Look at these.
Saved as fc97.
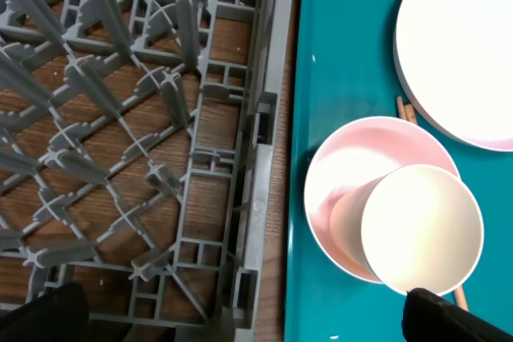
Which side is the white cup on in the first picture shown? right
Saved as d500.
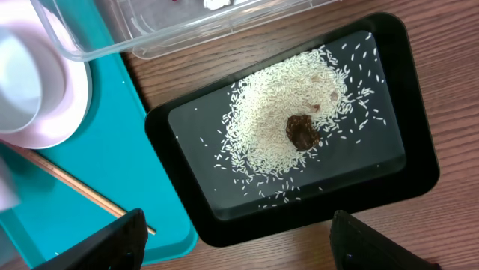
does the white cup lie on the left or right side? left
